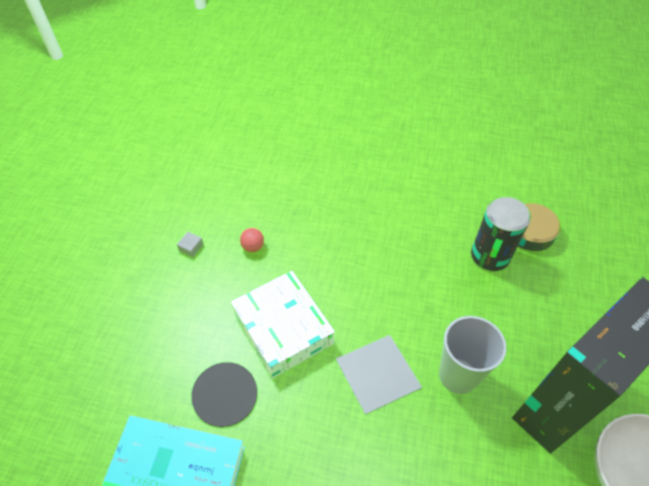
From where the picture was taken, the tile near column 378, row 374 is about 84 centimetres away.
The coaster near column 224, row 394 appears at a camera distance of 82 centimetres.
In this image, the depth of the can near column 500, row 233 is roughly 86 centimetres.
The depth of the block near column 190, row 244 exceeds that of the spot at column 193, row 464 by 22 centimetres.
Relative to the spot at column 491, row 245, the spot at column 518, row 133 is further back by 25 centimetres.
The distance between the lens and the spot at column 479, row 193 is 105 centimetres.
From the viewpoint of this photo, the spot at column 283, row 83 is 124 centimetres away.
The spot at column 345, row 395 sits 82 centimetres from the camera.
